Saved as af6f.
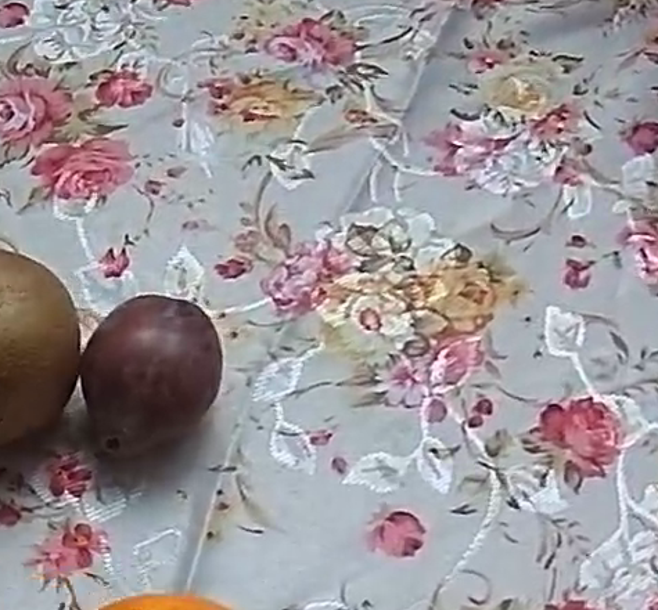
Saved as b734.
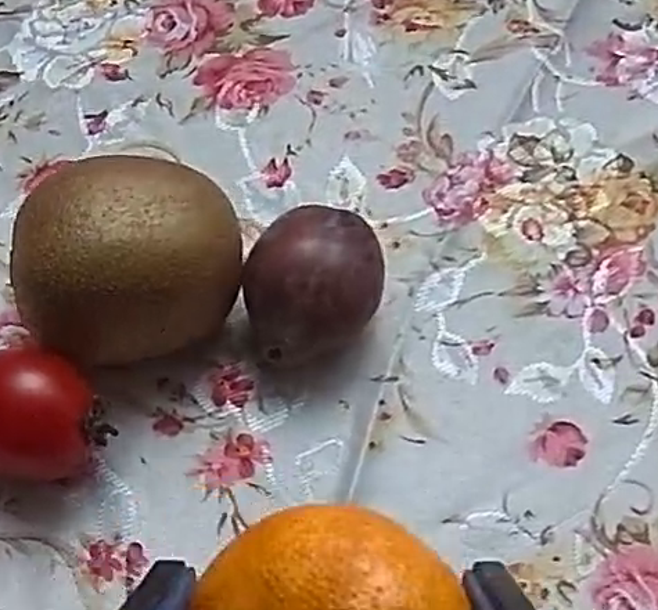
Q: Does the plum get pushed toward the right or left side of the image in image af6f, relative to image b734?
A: left
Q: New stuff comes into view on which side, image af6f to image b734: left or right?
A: left
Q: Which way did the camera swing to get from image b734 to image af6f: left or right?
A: right
